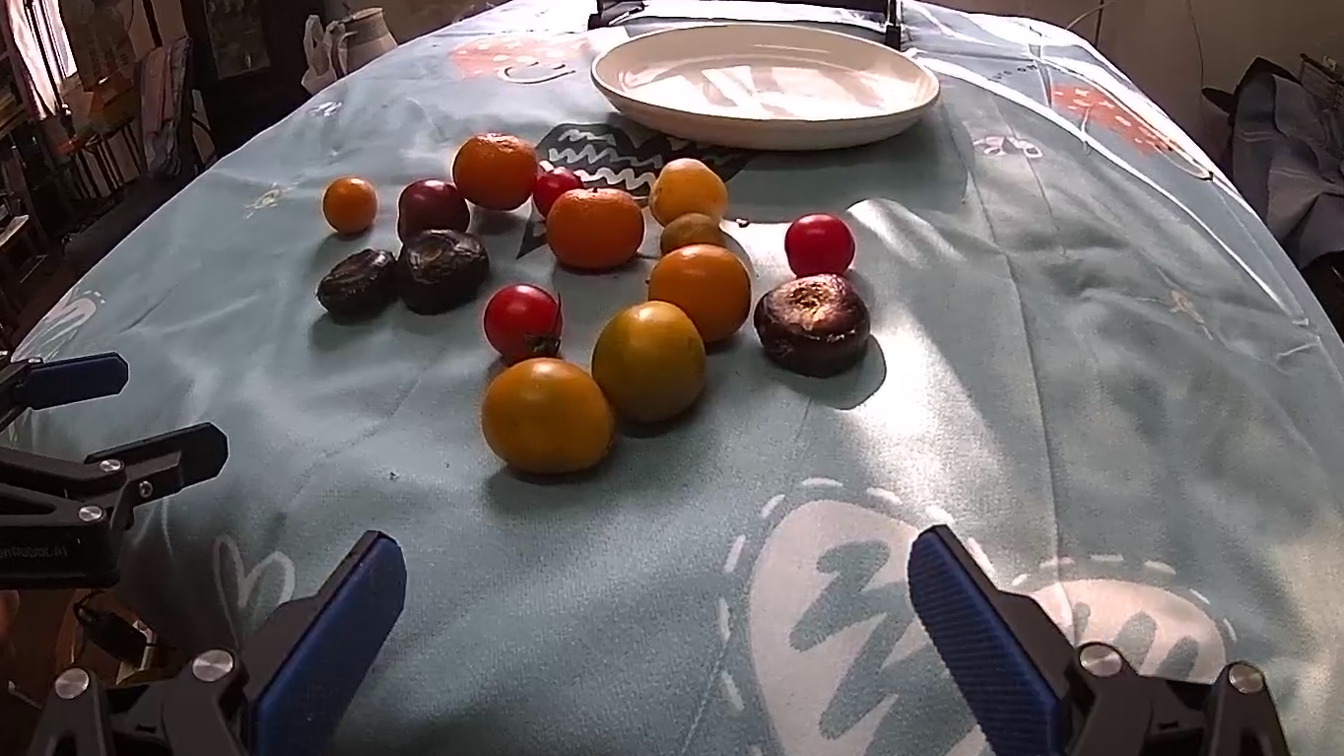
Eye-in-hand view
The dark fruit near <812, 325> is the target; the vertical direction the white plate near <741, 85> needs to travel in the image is down.
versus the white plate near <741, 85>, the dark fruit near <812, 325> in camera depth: closer
